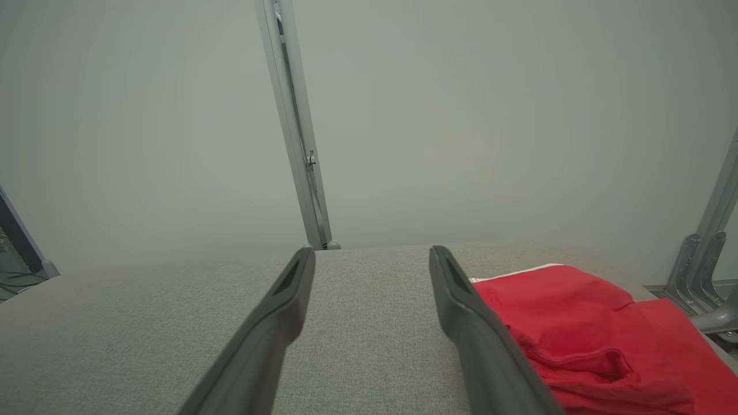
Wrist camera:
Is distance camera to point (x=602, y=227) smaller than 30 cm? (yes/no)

no

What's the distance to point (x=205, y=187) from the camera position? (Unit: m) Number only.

0.775

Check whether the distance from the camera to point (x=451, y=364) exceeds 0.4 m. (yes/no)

no

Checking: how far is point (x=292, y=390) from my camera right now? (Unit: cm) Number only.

25.2

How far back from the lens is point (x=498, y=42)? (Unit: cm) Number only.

58.2

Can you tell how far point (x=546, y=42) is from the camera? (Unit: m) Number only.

0.571

